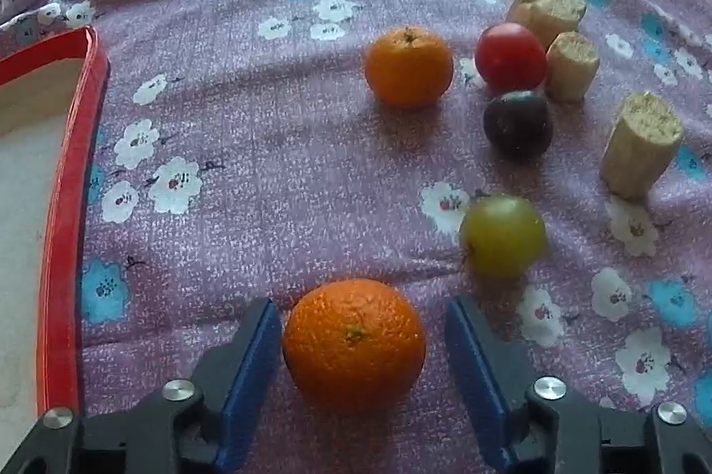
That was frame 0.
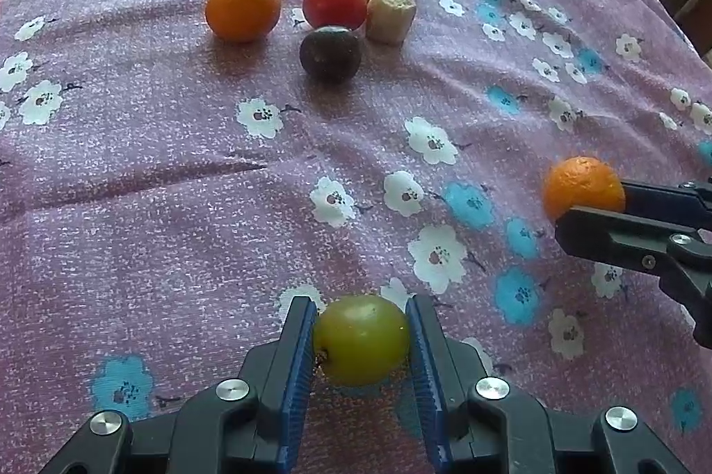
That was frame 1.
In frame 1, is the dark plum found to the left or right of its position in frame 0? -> left
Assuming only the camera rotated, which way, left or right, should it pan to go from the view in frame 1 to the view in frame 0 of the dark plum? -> left
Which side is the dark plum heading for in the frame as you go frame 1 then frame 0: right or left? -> right
